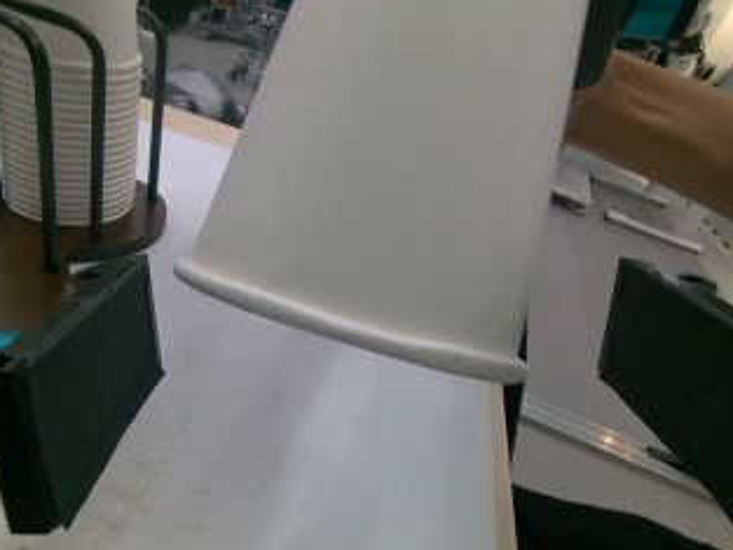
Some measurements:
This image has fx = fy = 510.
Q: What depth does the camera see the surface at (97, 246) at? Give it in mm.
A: 284 mm
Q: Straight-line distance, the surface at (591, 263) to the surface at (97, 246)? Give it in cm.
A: 234.7 cm
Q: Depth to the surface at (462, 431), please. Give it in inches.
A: 10.6 in
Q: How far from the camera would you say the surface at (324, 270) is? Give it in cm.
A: 8.1 cm
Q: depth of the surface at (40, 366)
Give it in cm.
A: 6.3 cm
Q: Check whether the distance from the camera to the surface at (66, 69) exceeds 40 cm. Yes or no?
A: No
